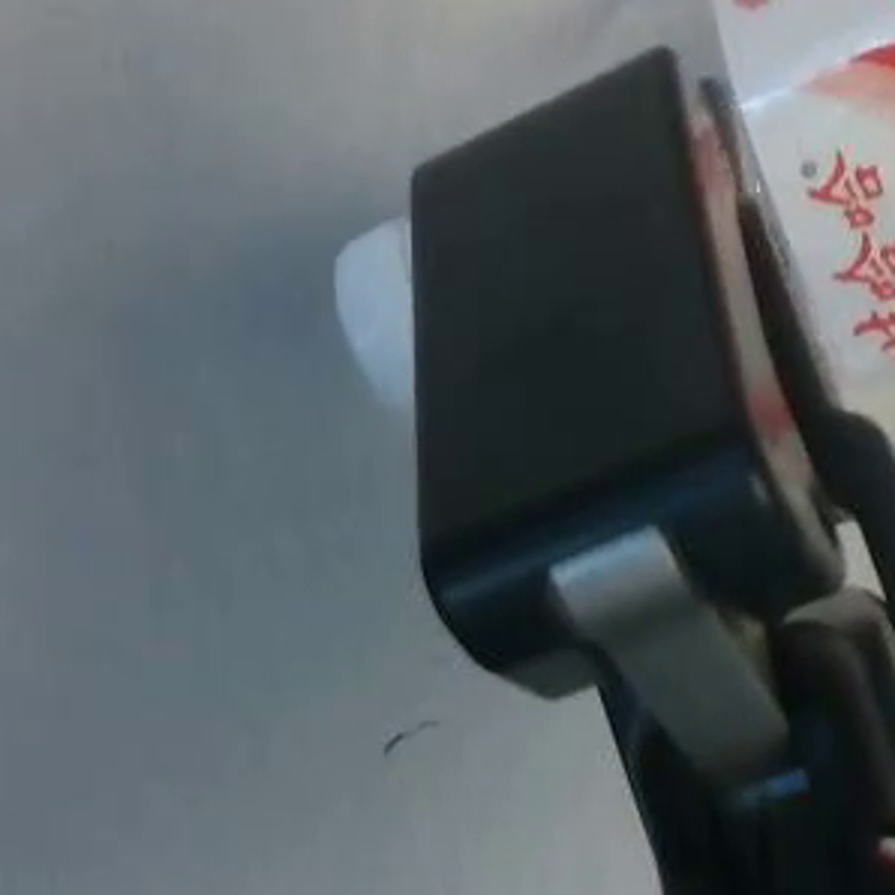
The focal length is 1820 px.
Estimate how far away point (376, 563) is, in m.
0.376
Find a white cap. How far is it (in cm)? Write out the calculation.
Pixel: (376, 265)
Endpoints: (375, 229), (375, 397)
Span in the image = 397 - 229 = 168 px
Physical span ≈ 2.7 cm
Depth = focal length * physical span / span in the image = 1820 * 2.7 / 168 = 29.2 cm
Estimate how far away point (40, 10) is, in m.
0.296
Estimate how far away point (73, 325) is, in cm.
33.6
